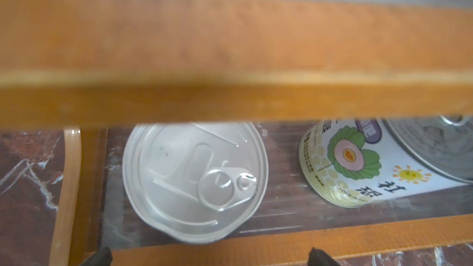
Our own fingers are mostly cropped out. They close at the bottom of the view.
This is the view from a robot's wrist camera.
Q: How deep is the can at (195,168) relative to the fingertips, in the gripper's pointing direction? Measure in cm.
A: Around 3 cm
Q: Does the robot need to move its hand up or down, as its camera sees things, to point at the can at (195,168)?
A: Up
